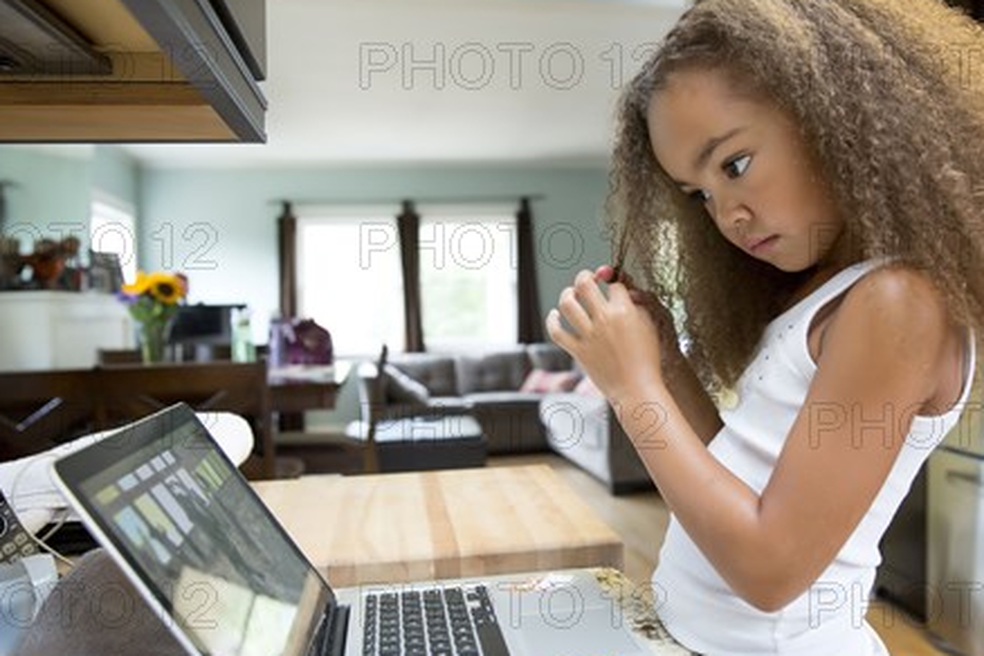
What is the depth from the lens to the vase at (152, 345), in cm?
288.9
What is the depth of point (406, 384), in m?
5.617
